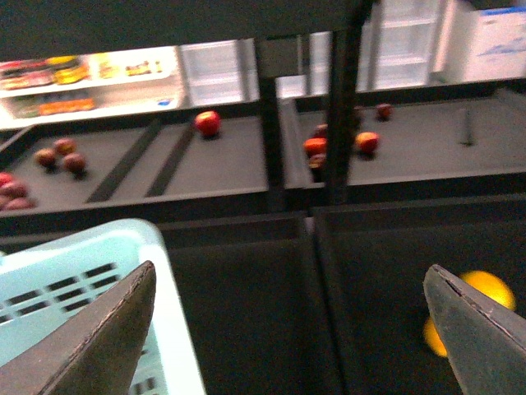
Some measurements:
Where does the basket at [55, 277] sit laterally compared with the fingertips? [centimeters] A rough figure will do. Don't use digits. Answer: nineteen centimetres to the left
The basket: still ahead of the fingertips after they advance 30 centimetres in the direction they face? Answer: nope
